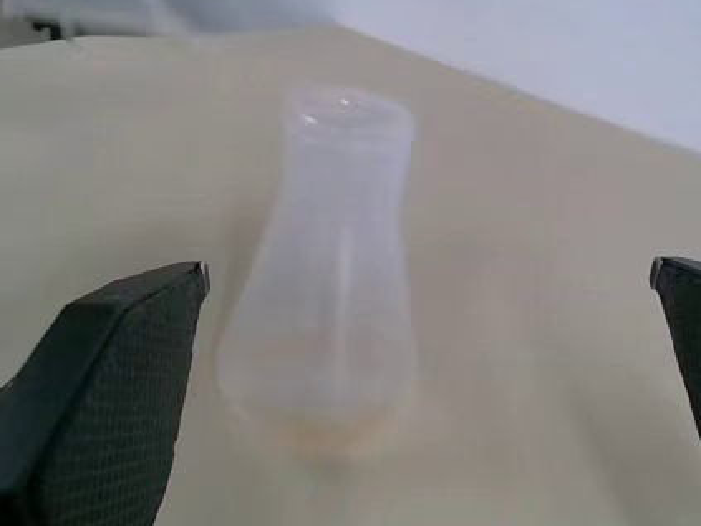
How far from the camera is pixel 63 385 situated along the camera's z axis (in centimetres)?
6.4

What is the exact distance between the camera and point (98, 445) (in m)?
0.067

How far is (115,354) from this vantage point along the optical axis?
0.071 meters

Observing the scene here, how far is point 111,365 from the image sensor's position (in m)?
0.070

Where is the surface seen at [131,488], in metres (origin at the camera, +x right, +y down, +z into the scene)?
(-0.024, 0.025, 0.076)

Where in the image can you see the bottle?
[325, 349]

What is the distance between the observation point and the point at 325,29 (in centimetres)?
86.6

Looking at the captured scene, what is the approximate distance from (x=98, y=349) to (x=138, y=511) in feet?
0.073

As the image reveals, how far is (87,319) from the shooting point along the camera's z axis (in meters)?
0.074

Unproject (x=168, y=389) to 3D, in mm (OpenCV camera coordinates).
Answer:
(-24, 17, 89)

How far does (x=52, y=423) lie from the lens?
0.200 ft

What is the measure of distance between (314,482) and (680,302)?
14.3cm

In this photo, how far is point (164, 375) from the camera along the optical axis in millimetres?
87
